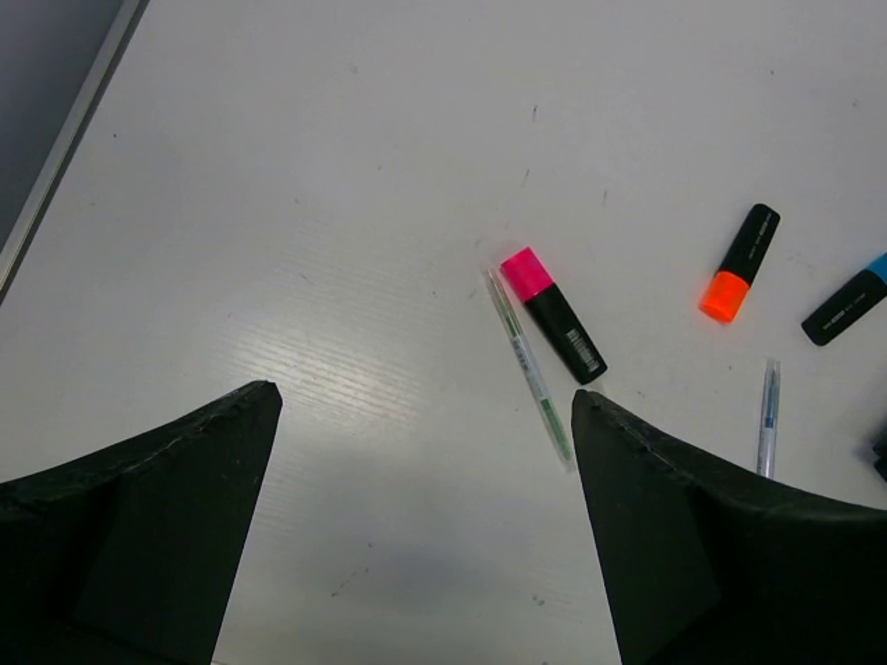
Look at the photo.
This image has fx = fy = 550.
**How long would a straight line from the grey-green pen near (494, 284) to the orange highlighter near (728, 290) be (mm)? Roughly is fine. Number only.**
177

